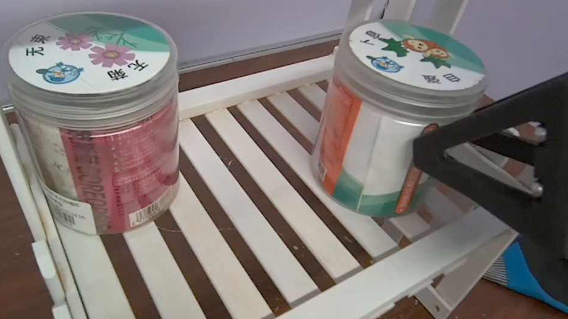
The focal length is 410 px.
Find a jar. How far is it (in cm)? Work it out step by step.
Pixel: (91, 66)
Endpoints: (21, 125), (177, 121)
Size in the image = sqrt((177 - 21)^2 + (125 - 121)^2) = 156 px
Physical size: about 7.4 cm
Distance from the camera = focal length * physical size / size in the image = 410 * 7.4 / 156 = 19.4 cm
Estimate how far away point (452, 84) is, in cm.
21.3
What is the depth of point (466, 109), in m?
0.22
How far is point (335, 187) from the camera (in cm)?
26.5
